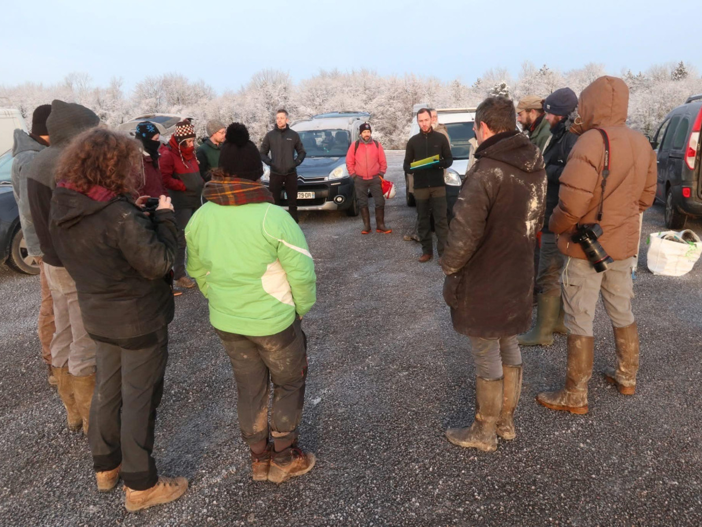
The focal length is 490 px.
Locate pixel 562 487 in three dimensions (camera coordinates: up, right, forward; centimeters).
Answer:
(-120, 114, 259)

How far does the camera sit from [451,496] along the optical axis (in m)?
2.58

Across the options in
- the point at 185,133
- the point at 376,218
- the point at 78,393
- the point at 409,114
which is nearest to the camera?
the point at 78,393

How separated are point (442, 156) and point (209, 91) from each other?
235 ft

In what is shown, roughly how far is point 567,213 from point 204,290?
7.50 ft

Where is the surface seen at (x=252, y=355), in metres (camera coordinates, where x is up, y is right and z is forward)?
(-0.48, -0.52, 2.57)

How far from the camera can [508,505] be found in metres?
2.49

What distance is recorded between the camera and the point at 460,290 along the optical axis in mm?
2756

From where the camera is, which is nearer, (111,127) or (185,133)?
(111,127)

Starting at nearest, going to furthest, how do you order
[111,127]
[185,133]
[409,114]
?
[111,127] < [185,133] < [409,114]

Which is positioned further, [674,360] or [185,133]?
[185,133]

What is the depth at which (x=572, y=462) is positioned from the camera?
2778mm

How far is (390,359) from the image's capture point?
4154 millimetres

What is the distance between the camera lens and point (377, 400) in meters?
3.53

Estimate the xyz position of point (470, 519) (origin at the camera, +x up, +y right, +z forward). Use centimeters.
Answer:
(-128, 60, 242)

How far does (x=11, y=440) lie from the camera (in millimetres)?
3311

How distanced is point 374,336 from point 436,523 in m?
2.30

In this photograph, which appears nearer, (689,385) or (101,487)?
(101,487)

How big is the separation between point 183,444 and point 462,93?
194 ft

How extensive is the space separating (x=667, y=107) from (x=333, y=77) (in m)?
42.3

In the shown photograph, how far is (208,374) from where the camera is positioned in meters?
4.03

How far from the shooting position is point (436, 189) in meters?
6.75

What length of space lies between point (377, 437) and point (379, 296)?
266 centimetres
